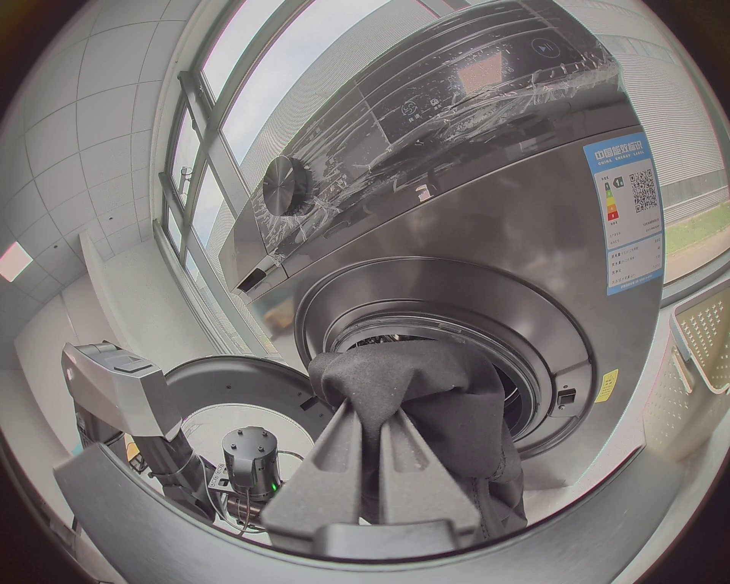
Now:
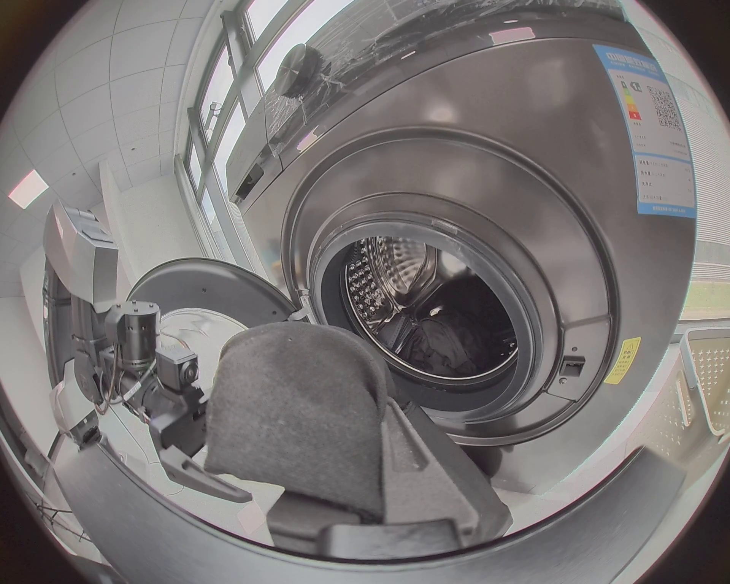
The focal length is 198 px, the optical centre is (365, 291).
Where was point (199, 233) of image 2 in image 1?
[186, 293]
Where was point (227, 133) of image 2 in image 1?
[202, 196]
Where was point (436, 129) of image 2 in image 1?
[432, 256]
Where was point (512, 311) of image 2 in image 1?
[510, 374]
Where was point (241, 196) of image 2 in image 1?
[243, 288]
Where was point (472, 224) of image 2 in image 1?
[469, 321]
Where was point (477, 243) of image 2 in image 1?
[475, 334]
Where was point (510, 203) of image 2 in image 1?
[499, 305]
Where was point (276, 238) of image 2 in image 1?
[287, 328]
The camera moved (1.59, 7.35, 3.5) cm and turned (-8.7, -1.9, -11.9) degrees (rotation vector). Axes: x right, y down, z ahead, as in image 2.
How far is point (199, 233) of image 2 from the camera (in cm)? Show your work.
In image 1: (186, 293)
Lens distortion: too large to triangulate
Depth by eye: about 271.5 cm
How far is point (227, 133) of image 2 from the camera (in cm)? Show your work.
In image 1: (202, 196)
Lens distortion: too large to triangulate
Depth by eye: about 138.7 cm
